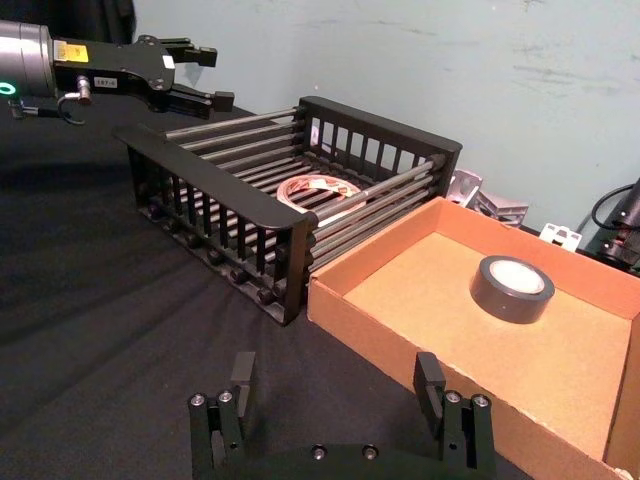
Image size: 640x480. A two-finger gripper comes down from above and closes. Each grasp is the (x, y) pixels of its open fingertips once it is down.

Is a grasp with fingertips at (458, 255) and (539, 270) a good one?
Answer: No

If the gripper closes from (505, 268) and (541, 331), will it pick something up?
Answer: Yes

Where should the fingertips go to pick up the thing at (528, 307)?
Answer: [[460, 275], [558, 316]]

